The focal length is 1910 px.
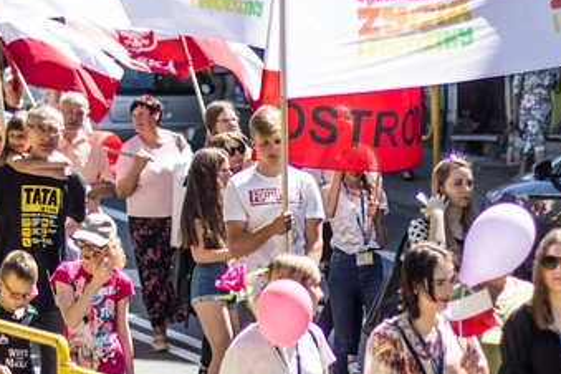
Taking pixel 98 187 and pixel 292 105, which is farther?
pixel 98 187

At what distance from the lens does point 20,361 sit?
8.14 meters

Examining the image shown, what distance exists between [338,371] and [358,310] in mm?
393

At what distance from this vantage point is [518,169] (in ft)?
79.5

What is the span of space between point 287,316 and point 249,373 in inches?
12.1

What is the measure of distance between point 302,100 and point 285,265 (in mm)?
3257

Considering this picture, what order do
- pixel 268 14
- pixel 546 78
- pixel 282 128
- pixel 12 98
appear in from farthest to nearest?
pixel 546 78
pixel 12 98
pixel 268 14
pixel 282 128

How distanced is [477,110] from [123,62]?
15347 millimetres

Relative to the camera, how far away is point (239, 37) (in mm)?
10751

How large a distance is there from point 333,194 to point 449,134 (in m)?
16.6

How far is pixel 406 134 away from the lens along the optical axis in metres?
10.2

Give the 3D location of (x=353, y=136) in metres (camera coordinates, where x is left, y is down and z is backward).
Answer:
(-0.38, -0.26, -9.99)

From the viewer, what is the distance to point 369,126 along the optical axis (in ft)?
32.9

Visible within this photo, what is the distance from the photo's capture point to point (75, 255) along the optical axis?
10207 mm

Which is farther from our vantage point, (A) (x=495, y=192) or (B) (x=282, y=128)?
(A) (x=495, y=192)

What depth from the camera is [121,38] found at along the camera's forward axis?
12.5 metres

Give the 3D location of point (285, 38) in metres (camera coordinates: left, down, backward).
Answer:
(-0.02, -0.69, -8.83)

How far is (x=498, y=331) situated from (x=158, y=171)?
18.9 feet

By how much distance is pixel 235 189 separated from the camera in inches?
392

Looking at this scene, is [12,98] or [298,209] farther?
[12,98]

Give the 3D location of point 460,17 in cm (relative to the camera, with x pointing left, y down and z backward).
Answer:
(-87, -82, -918)

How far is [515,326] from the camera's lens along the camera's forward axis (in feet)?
21.7

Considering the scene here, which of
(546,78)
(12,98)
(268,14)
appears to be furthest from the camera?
(546,78)
